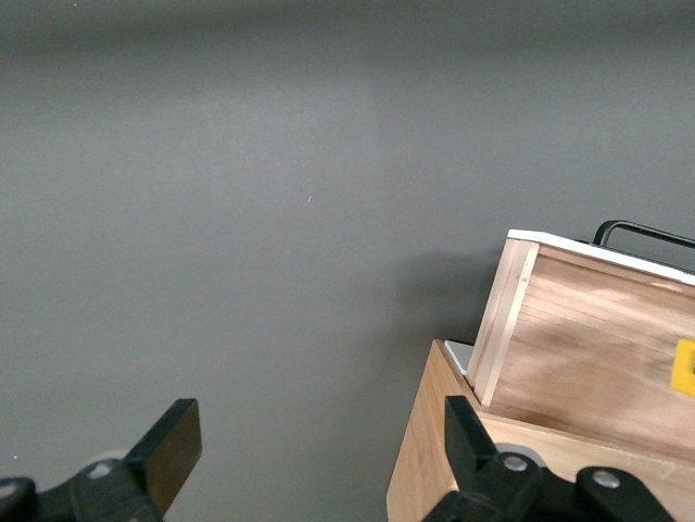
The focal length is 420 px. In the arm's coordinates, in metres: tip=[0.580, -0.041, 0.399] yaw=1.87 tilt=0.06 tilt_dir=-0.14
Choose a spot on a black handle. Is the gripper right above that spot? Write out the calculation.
Black handle: pixel (604, 231)
Going straight down, the gripper lands at: (350, 269)
Offset right in the image ≈ 0.254 m
Offset up in the image ≈ 0.056 m
Image right, in the arm's axes = (cos(yaw), sin(yaw)) = (cos(1.87), sin(1.87)) = (-0.295, 0.956)
Image up, in the arm's axes = (-sin(yaw), cos(yaw)) = (-0.956, -0.295)
Move = offset right * image right + offset up * image up = 0.254 * (-0.295, 0.956) + 0.056 * (-0.956, -0.295) = (-0.128, 0.226) m
Target = tip + move = (0.580, -0.041) + (-0.128, 0.226) = (0.452, 0.185) m
Length of the move = sqrt((-0.128)^2 + 0.226^2) = 0.260 m
Lined up (within 0.02 m)? 0.260 >= 0.02, so no
